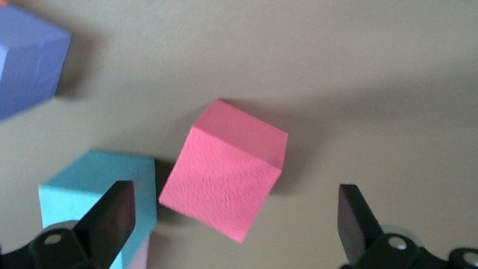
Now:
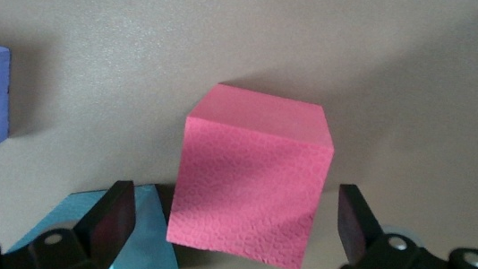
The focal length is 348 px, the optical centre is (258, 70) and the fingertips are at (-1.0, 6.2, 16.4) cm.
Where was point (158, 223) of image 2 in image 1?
[151, 187]
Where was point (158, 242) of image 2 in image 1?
[149, 199]
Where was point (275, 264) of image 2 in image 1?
[226, 233]
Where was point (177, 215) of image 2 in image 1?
[170, 188]
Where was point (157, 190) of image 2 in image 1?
[155, 163]
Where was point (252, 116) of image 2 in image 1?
[235, 133]
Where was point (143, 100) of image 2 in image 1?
[160, 96]
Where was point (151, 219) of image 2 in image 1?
[147, 184]
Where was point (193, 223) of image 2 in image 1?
[179, 195]
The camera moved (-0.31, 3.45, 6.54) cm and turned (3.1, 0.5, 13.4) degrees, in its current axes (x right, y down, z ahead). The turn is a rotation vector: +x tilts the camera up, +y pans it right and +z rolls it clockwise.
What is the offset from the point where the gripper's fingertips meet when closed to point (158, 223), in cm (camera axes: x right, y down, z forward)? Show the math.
Same point in image 1: (151, 187)
Lens distortion: small
With the camera's turn undone = (151, 187) rotated by (-3.1, -0.5, -13.4) degrees = (178, 231)
Parallax in x = 178 − 158 = 20 px
Pixels from centre = 178 − 258 = -80 px
Depth = (focal length × move right − pixels from centre × move ahead) ÷ parallax = (348 × (-0.31) − (-80) × 6.54) ÷ 20 = (-107.88 − (-523.2)) ÷ 20 = 415.32 ÷ 20 = 20.8 cm
Right of the camera = (x − centre x) × depth ÷ focal length = (158 − 258) × 20.8 ÷ 348 = -6.0 cm
Down from the camera = (y − centre y) × depth ÷ focal length = (223 − 70) × 20.8 ÷ 348 = 9.1 cm
From the fingertips = (right, down, depth) − fingertips = (-6.0, 9.1, 20.8) − (-1.0, 6.2, 16.4) = (-5.0, 2.9, 4.4) cm
Between the fingers? no
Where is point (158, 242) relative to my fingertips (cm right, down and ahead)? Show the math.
Same point in image 1: (149, 199)
Lens distortion: small
With the camera's turn undone = (149, 199) rotated by (-3.1, -0.5, -13.4) degrees = (179, 244)
Parallax in x = 179 − 158 = 21 px
Pixels from centre = 179 − 258 = -79 px
Depth = (focal length × move right − pixels from centre × move ahead) ÷ parallax = (348 × (-0.31) − (-79) × 6.54) ÷ 21 = (-107.88 − (-516.66)) ÷ 21 = 408.78 ÷ 21 = 19.5 cm
Right of the camera = (x − centre x) × depth ÷ focal length = (158 − 258) × 19.5 ÷ 348 = -5.6 cm
Down from the camera = (y − centre y) × depth ÷ focal length = (242 − 70) × 19.5 ÷ 348 = 9.6 cm
From the fingertips = (right, down, depth) − fingertips = (-5.6, 9.6, 19.5) − (-1.0, 6.2, 16.4) = (-4.6, 3.4, 3.1) cm
Between the fingers? no
